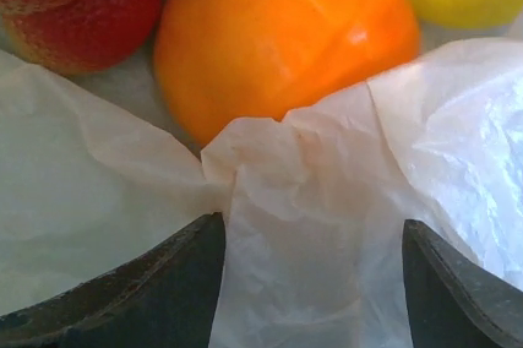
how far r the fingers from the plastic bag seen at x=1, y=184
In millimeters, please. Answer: approximately 88 mm
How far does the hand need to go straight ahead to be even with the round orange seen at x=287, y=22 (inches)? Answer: approximately 1.6 in
